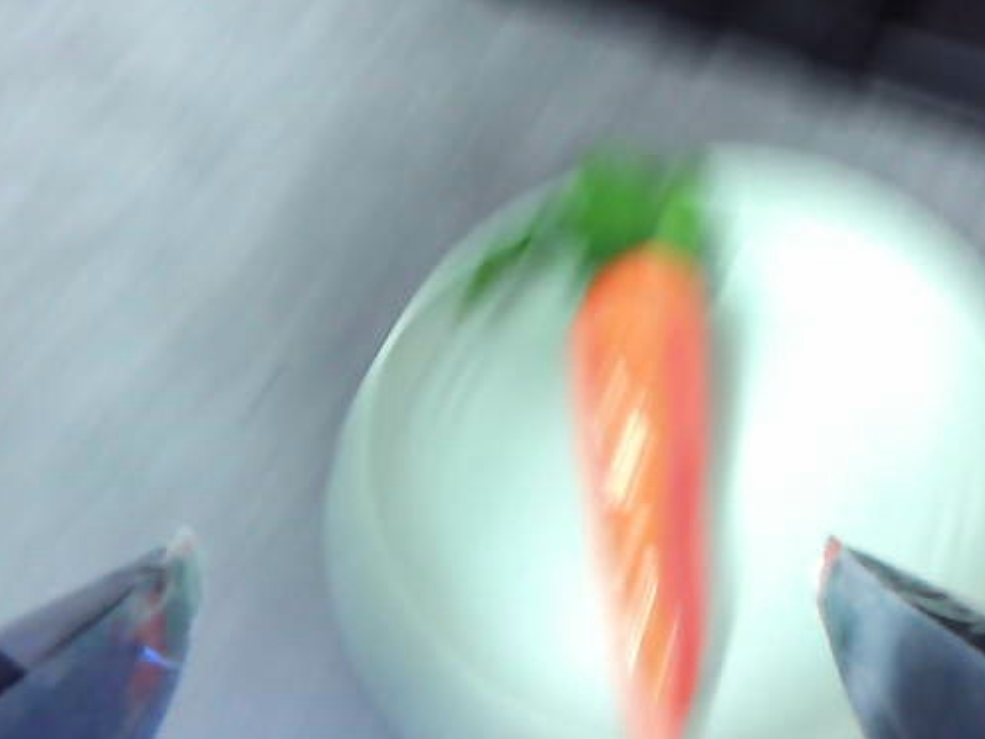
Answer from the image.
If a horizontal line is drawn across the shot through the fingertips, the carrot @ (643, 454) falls above it.
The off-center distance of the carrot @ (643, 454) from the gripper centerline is 0.035 m to the right.
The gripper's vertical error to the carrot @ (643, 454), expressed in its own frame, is 0.033 m down.
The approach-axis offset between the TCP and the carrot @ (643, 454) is 0.106 m.
